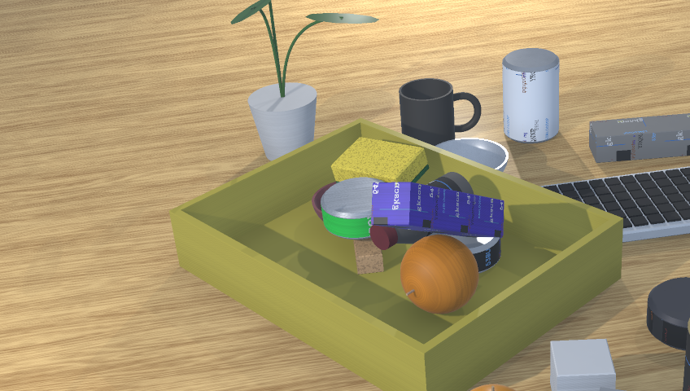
Input: Estimate the camera's range to the mug near x=434, y=112. In centimetres, please. Just the number.
Output: 144
Input: the depth at the spot at x=352, y=137? In centimetres, please. Just the number.
Output: 140
Input: Which of these two is further from the camera: the spot at x=681, y=288, the spot at x=632, y=31?
Output: spot at x=632, y=31
